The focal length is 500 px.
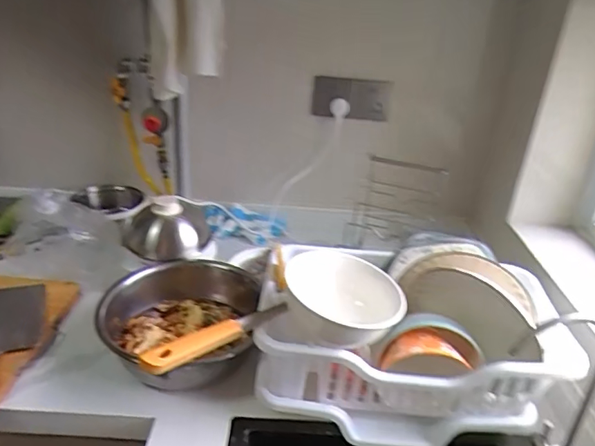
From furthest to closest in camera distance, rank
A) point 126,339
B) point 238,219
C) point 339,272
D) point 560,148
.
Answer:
point 238,219
point 560,148
point 126,339
point 339,272

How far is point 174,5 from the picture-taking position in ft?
2.645

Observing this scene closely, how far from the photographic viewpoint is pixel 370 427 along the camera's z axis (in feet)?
2.257

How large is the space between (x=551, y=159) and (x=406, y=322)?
54.1 centimetres

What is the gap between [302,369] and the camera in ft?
2.330

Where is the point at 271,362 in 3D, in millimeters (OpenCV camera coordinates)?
(-37, 202, 716)

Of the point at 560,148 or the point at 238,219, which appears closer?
the point at 560,148

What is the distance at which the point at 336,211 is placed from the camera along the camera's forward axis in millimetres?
1145

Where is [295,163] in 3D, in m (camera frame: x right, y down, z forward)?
(-0.005, -0.138, 1.154)

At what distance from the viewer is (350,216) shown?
1.137 meters

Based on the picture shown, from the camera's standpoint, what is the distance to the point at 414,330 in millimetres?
658

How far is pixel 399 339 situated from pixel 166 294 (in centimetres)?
40.9

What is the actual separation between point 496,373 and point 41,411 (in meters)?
0.614

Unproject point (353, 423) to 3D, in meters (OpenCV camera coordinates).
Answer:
(0.077, 0.277, 0.682)

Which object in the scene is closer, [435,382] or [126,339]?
[435,382]

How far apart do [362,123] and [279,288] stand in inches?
18.69

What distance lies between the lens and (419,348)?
62.6cm

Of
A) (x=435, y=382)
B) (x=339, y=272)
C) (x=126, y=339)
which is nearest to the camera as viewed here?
(x=435, y=382)

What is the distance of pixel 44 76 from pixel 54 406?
0.674 metres

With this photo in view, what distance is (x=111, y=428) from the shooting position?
27.63 inches

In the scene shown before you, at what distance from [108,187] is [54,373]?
0.471m

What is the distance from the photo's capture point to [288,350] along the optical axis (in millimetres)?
616

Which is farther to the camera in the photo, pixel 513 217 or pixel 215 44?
pixel 513 217
